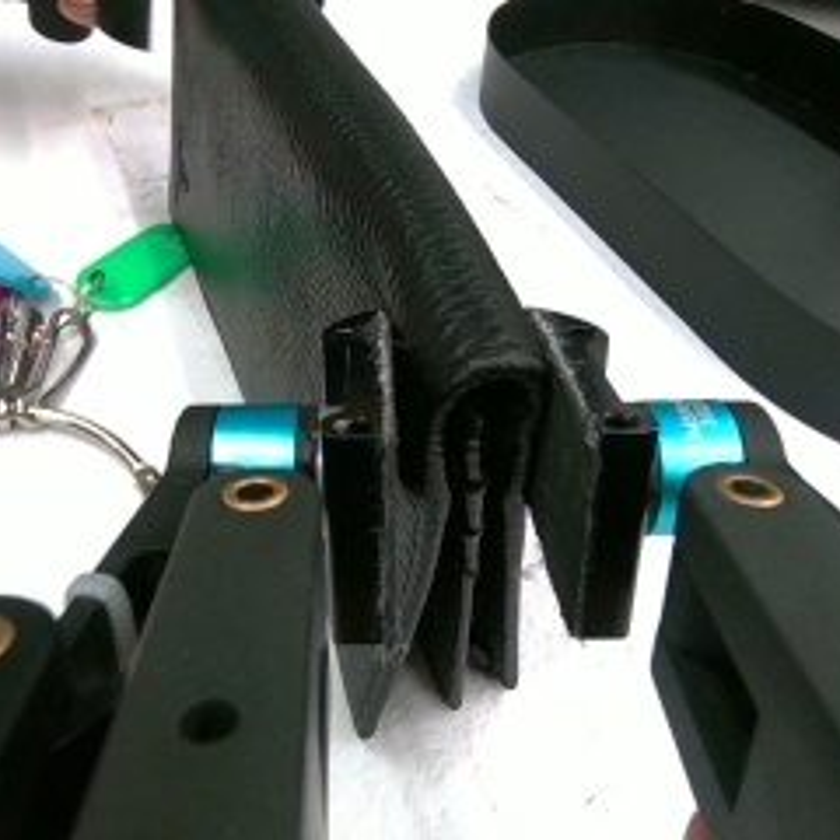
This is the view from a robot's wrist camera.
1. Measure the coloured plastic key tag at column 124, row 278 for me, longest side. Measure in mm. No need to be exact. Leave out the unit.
34
